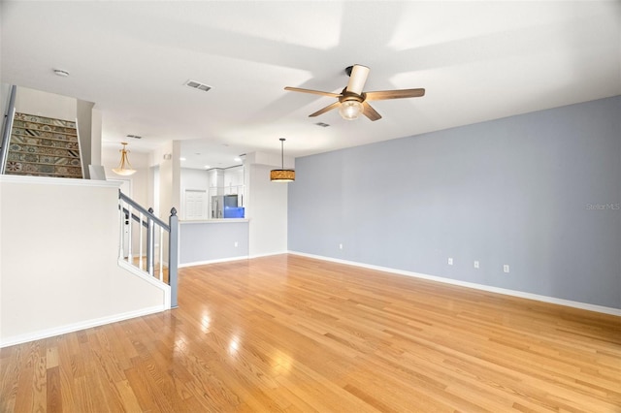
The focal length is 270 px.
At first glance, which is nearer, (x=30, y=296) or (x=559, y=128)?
(x=30, y=296)

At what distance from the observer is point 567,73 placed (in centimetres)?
289

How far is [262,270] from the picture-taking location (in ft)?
18.8

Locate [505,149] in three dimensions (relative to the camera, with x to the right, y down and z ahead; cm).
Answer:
(308, -90, 430)

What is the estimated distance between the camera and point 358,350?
257cm

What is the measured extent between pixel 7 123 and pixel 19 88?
900 mm

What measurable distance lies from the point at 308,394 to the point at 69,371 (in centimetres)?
196

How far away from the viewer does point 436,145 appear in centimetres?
508

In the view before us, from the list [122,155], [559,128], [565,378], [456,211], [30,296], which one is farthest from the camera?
[122,155]

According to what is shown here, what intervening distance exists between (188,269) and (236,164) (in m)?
4.29

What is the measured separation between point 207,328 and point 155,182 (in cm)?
581

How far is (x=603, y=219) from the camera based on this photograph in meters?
3.54

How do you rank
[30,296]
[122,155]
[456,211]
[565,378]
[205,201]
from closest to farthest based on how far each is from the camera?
[565,378] → [30,296] → [456,211] → [122,155] → [205,201]

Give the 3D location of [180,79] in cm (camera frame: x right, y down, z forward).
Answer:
(-144, -141, 302)

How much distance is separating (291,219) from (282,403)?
20.4 feet

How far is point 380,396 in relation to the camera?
194 cm

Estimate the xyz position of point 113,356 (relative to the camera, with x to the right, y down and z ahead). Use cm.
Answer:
(-177, 135, 244)

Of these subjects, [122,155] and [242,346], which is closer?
[242,346]

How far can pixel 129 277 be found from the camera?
3334 millimetres

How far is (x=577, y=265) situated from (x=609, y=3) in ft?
10.6

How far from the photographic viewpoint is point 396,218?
5.64 m

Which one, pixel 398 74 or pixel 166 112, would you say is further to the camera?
pixel 166 112

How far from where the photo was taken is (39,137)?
4211 mm
